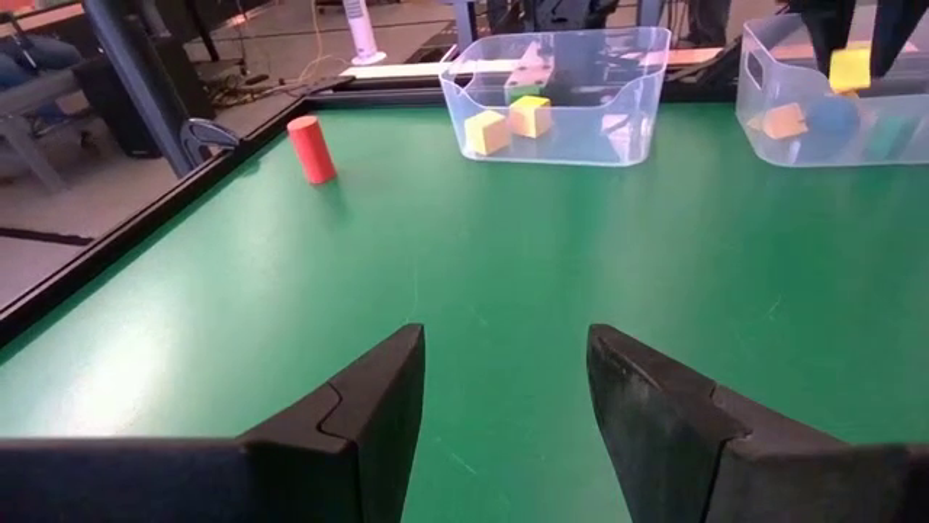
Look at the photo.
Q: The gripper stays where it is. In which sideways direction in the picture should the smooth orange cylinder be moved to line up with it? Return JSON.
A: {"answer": "right"}
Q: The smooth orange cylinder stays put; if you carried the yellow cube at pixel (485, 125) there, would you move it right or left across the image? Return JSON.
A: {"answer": "left"}
